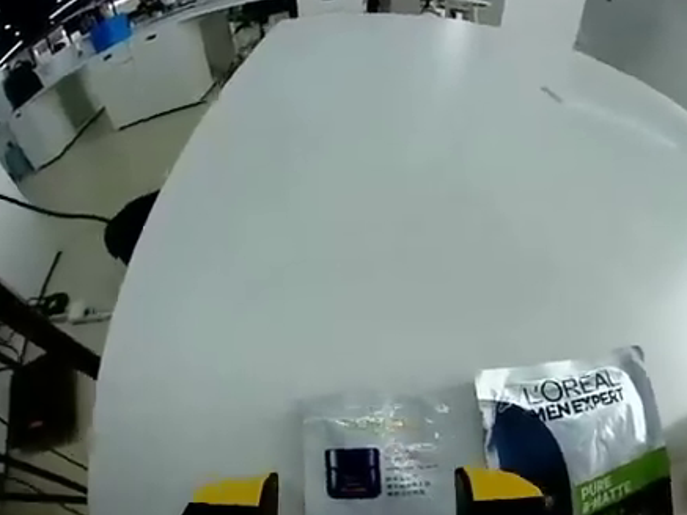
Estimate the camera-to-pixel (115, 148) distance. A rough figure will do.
Looks like 191 cm.
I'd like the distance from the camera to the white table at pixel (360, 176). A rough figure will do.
I'd say 23 cm.
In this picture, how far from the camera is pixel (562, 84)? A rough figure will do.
Close to 41 cm.
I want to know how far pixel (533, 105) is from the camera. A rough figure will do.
Its depth is about 33 cm.
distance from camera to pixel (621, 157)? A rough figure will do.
Roughly 28 cm from the viewpoint.
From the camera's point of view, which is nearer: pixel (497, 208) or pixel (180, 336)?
That's pixel (180, 336).
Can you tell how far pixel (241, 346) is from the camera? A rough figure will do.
Maybe 16 cm.
